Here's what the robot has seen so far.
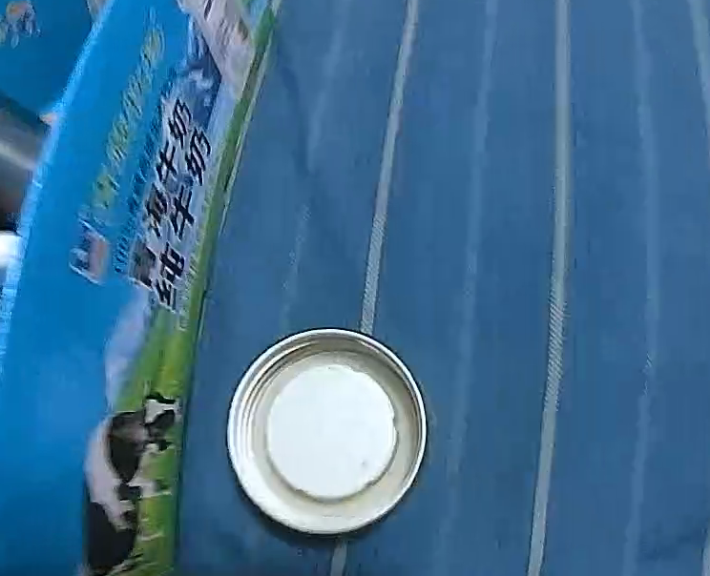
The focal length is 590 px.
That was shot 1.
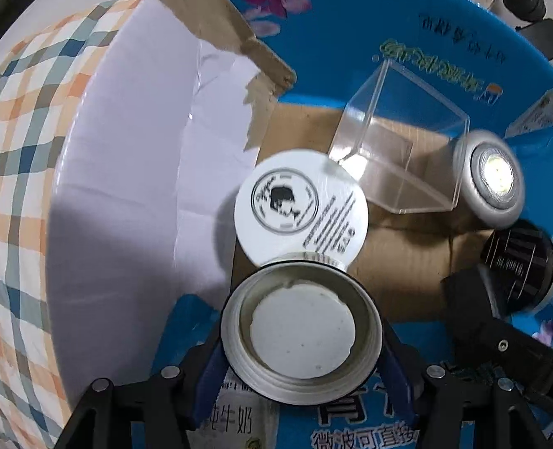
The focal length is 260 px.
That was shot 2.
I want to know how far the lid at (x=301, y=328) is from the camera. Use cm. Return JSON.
{"answer_cm": 9.3}
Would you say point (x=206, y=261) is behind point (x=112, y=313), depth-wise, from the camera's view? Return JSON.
{"answer": true}
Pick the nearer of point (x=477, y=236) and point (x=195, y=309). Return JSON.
{"answer": "point (x=195, y=309)"}
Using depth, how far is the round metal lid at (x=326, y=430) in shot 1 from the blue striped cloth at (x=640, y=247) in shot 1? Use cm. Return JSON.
{"answer_cm": 13.4}
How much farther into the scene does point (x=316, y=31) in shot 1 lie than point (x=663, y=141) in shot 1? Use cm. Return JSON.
{"answer_cm": 4.6}
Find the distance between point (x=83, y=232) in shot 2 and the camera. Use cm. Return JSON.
{"answer_cm": 6.9}
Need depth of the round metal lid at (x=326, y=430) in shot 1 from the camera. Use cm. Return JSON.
{"answer_cm": 19.7}
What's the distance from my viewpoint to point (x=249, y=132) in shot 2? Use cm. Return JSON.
{"answer_cm": 16.1}
